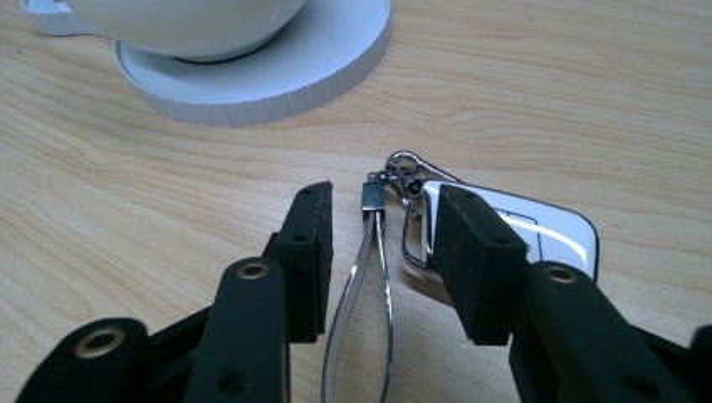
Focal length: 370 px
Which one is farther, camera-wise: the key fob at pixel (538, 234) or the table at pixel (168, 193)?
The table.
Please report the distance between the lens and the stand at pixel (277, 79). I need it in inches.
7.3 in.
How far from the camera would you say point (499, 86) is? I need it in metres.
0.194 m.
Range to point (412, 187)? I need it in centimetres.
14.4 cm.
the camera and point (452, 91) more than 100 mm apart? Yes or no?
Yes.
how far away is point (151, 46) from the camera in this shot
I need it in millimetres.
167 mm.
